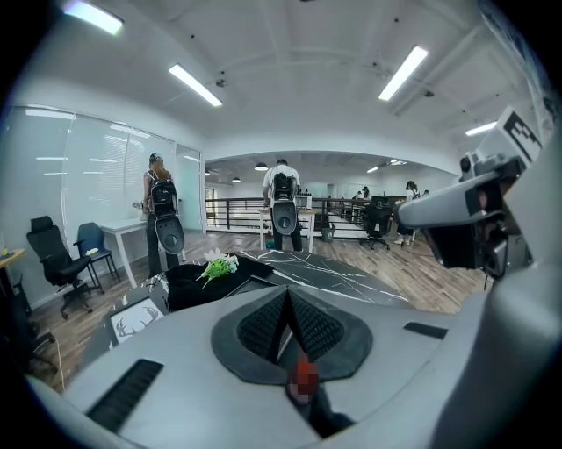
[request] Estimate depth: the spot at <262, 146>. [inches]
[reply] 117.6 in, roughly.
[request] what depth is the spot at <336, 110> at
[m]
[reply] It's 2.538 m away.
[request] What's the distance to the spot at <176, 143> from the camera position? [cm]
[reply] 225.9 cm or so.
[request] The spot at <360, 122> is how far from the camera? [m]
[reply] Roughly 2.520 m.
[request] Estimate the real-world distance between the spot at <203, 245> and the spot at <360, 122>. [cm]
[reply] Roughly 462.0 cm in a straight line.
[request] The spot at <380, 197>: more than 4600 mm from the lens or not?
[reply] no
